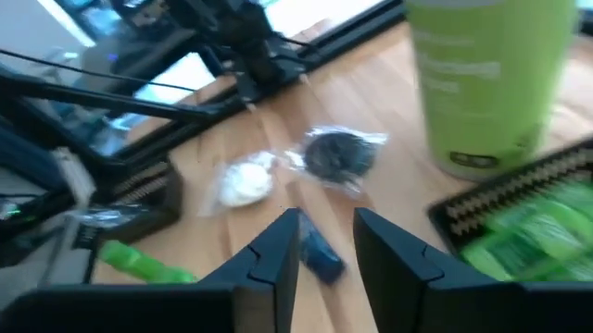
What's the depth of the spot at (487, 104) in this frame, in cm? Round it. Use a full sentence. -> The camera is separated from the spot at (487, 104) by 22 cm.
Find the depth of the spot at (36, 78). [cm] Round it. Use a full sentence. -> The z-distance from the camera to the spot at (36, 78) is 44 cm.
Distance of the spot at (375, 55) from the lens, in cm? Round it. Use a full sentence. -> The distance from the camera to the spot at (375, 55) is 50 cm.
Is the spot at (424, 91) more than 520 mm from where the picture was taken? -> Nope
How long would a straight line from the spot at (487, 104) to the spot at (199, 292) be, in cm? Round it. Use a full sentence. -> distance from the spot at (487, 104) to the spot at (199, 292) is roughly 24 cm
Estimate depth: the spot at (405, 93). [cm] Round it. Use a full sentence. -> In camera coordinates, the spot at (405, 93) has a depth of 41 cm.
